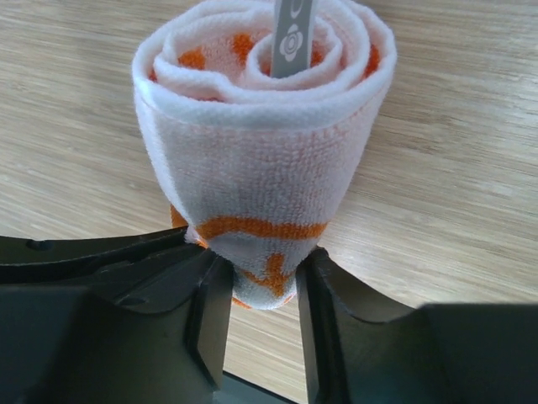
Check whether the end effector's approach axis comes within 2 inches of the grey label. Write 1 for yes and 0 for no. 0
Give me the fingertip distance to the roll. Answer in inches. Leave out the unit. 3.2
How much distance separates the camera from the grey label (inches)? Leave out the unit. 3.2
